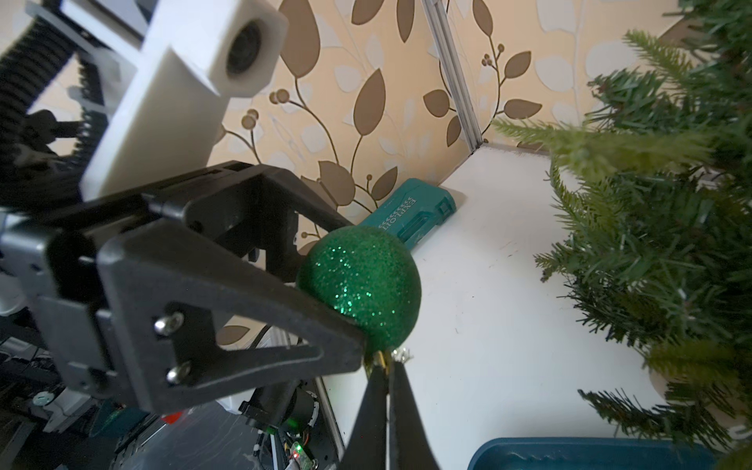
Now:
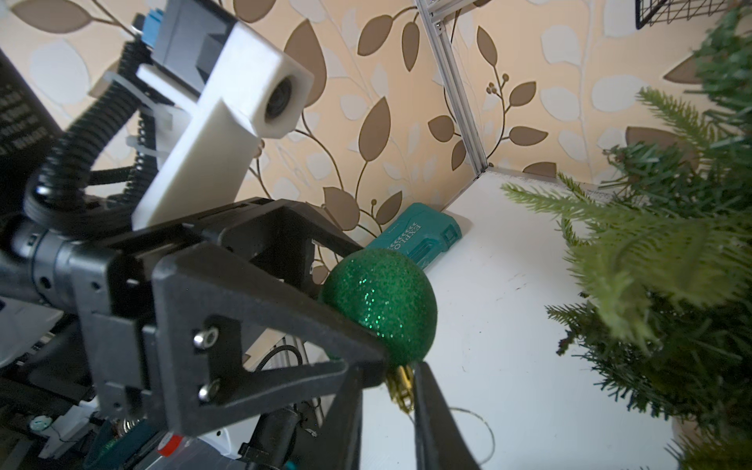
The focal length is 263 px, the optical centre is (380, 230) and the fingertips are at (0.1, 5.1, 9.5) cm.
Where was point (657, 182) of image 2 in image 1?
[637, 110]
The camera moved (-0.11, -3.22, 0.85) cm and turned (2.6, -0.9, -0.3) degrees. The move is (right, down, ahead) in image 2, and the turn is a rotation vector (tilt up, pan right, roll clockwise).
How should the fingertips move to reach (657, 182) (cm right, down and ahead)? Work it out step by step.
In image 1: (637, 110)
Lens distortion: small, but non-square pixels can throw off triangulation
Estimated depth ~ 14.0 cm
Right of the camera ~ 14.8 cm
Down from the camera ~ -2.4 cm
Offset = (right, down, depth) - fingertips = (14.8, -2.4, 14.0) - (0.1, 5.1, 9.5) = (14.7, -7.5, 4.5) cm
Would closing now pinch that exact spot? no
